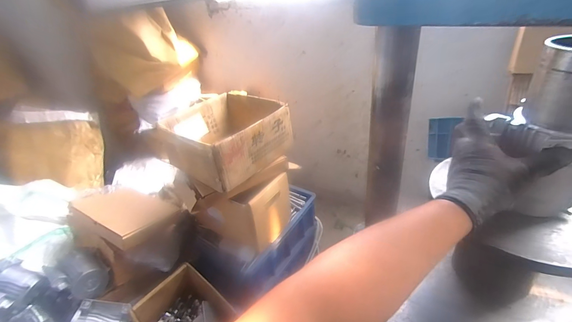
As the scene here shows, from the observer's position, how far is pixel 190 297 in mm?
848

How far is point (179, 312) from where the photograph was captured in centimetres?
81.8

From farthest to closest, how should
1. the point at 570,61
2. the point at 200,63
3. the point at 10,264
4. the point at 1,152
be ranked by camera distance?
the point at 200,63, the point at 1,152, the point at 10,264, the point at 570,61

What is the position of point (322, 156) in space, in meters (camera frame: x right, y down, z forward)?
(0.172, -0.019, 1.318)

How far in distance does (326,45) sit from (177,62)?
668 mm

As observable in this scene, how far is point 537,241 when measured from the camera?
37.2 centimetres

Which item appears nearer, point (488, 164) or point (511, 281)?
point (488, 164)

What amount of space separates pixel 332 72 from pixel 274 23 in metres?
0.315

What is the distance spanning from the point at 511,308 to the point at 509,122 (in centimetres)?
33.9

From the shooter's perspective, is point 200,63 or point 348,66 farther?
point 200,63

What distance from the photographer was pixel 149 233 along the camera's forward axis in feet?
2.467

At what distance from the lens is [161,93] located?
4.178 ft

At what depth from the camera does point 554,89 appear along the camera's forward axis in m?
0.338

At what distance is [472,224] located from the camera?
344 mm

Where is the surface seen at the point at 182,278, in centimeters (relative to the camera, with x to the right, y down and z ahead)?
(-29.5, 33.3, 79.3)

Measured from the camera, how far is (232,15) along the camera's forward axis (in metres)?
1.207

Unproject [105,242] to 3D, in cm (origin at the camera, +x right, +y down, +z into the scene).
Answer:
(-51.2, 22.9, 79.0)

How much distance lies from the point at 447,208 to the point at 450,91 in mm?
708

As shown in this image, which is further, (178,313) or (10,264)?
(178,313)

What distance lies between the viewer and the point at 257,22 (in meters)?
1.176

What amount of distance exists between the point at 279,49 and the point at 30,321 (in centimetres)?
115.0

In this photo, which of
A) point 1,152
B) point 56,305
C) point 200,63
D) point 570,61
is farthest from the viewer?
point 200,63

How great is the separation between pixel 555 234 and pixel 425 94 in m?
0.656
